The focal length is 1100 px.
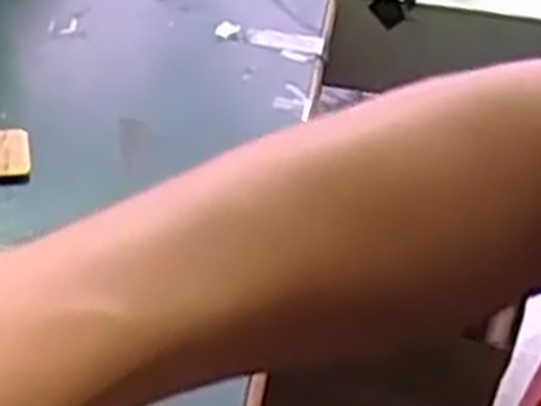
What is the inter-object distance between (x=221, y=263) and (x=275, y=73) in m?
0.259

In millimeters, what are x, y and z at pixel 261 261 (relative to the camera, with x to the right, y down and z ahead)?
(-2, 15, 277)

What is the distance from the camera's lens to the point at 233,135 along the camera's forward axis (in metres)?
0.510

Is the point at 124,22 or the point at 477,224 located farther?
the point at 124,22

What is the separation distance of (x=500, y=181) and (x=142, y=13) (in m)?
0.285

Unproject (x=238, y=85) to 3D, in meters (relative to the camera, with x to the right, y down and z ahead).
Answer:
(-0.015, -0.055, 0.515)

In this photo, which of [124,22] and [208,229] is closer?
[208,229]

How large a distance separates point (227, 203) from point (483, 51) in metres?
0.350

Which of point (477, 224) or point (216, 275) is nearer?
point (216, 275)

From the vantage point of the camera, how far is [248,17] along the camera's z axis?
555 mm

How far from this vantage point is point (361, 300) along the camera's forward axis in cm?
30.5

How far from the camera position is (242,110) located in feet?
1.672

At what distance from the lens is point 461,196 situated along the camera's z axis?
314 millimetres

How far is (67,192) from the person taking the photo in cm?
50.9

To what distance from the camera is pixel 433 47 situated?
0.596 meters

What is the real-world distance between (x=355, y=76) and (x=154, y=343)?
1.230 ft

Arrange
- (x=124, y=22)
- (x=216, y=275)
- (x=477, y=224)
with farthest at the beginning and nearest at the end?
(x=124, y=22) > (x=477, y=224) > (x=216, y=275)

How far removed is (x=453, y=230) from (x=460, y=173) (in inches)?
0.63

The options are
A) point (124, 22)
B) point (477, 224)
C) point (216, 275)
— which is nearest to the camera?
point (216, 275)

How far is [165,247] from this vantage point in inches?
10.76

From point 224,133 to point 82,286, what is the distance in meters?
0.255

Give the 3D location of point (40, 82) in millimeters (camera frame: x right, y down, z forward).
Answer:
(-110, -58, 519)

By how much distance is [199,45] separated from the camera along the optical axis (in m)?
0.535
